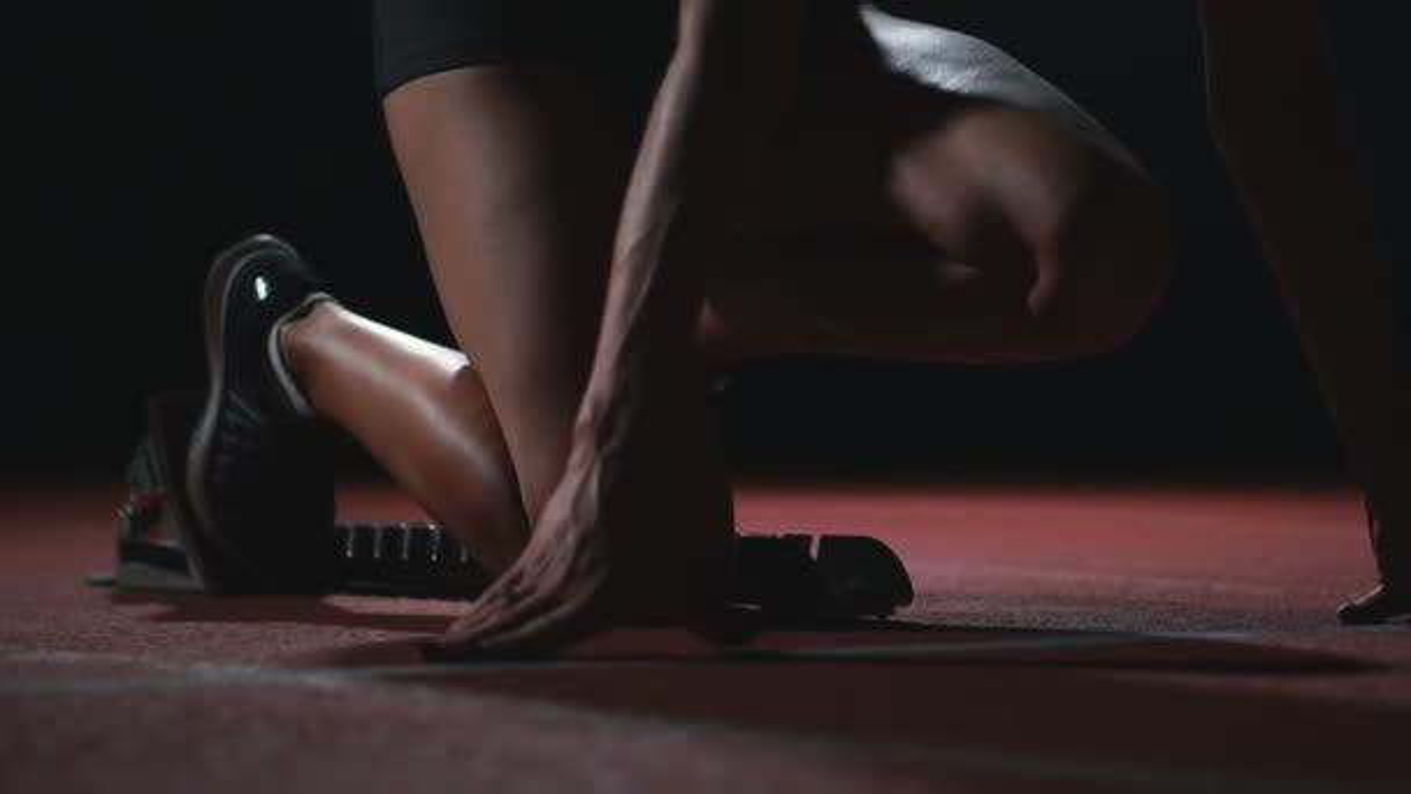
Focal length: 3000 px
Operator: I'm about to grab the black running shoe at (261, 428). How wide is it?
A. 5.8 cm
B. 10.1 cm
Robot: B. 10.1 cm
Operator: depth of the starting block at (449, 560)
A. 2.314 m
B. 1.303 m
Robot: A. 2.314 m
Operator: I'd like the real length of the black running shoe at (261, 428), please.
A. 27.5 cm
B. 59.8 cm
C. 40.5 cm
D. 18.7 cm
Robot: A. 27.5 cm
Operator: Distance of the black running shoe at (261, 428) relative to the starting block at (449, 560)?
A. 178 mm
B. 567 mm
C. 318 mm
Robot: A. 178 mm
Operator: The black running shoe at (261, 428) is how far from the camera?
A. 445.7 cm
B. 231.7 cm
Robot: B. 231.7 cm
